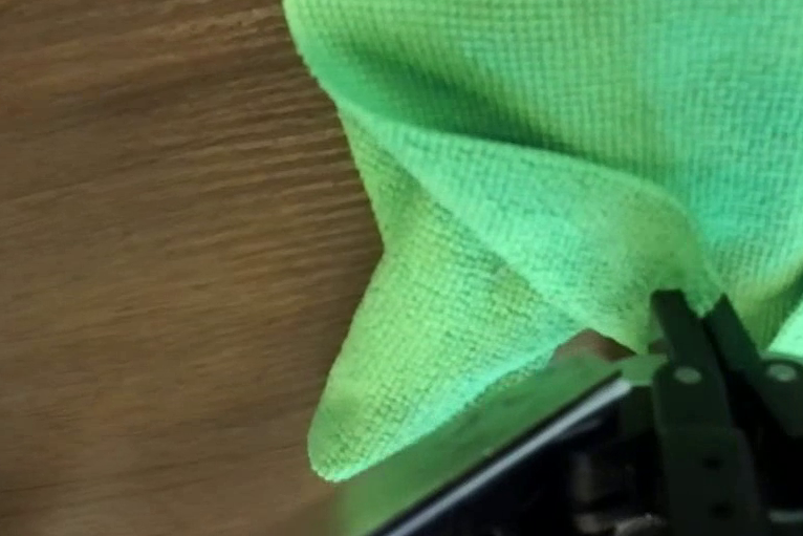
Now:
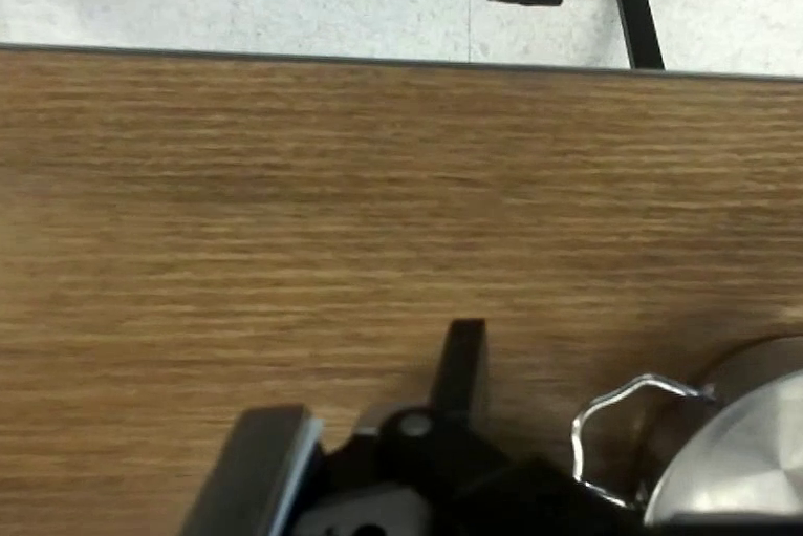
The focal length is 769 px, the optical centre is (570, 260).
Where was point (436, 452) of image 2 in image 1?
on the gripper
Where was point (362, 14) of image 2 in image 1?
out of view
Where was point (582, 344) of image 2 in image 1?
out of view
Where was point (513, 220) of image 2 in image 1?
out of view
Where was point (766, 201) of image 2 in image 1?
out of view
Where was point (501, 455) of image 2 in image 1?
on the gripper
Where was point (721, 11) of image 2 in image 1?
out of view
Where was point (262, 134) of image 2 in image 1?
out of view
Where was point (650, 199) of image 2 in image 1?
out of view
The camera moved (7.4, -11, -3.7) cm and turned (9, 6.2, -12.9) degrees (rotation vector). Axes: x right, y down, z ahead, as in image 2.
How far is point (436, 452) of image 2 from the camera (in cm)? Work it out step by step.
In image 1: it moves with the camera, so can't triangulate
Depth by eye: about 10.9 cm
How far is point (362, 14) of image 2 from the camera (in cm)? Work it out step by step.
In image 1: out of view, so can't triangulate
Depth by eye: about 83.2 cm
